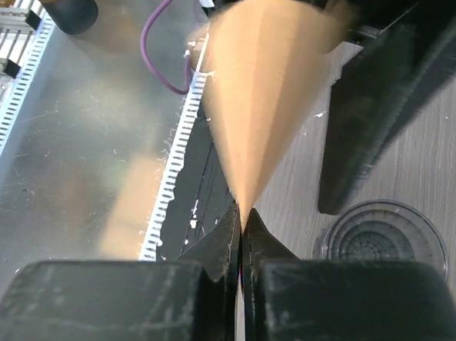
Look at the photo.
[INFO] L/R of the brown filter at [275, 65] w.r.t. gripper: Right
